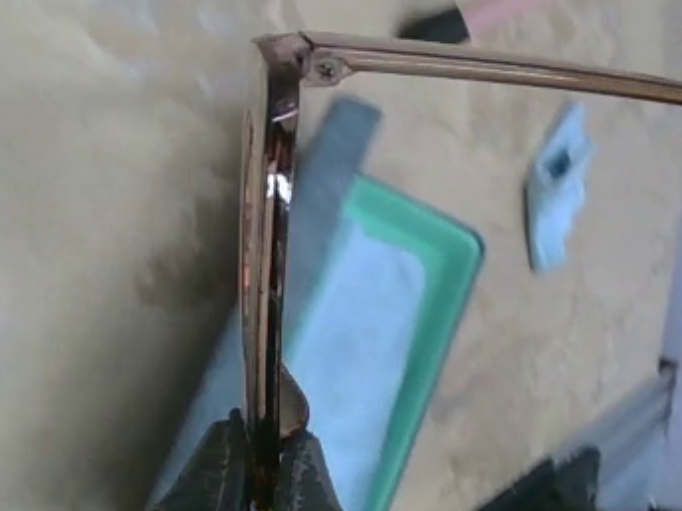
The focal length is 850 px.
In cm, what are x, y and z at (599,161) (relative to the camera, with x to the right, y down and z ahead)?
(17.3, -6.2, 58.1)

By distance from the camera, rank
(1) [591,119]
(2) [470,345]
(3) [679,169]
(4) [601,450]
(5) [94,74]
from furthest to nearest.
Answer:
(3) [679,169] → (4) [601,450] → (1) [591,119] → (2) [470,345] → (5) [94,74]

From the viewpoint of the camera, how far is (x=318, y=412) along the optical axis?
0.33m

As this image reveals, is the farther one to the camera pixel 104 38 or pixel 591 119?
pixel 591 119

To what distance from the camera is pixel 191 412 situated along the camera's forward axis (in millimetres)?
276

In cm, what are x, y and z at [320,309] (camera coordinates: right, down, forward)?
(-0.8, 2.1, 32.7)

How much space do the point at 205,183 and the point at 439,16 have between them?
0.13 metres

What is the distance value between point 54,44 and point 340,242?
0.13 m

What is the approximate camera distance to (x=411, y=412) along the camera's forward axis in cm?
33.3

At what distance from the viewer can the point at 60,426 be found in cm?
26.0

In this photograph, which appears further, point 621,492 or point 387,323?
point 621,492

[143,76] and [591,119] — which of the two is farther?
[591,119]

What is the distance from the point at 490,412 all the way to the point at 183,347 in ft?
0.87

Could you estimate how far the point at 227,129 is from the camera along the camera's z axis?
29.7 cm

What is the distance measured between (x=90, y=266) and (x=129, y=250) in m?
0.02

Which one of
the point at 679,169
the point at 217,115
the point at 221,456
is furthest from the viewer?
the point at 679,169

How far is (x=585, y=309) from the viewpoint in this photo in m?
0.61

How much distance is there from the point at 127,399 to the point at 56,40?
116 millimetres

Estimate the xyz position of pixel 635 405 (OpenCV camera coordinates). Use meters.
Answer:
(0.252, 0.129, 0.732)

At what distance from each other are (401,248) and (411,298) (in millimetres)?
21

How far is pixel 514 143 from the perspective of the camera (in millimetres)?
475

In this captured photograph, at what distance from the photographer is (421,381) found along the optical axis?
33.7 centimetres

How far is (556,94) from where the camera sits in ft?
1.66
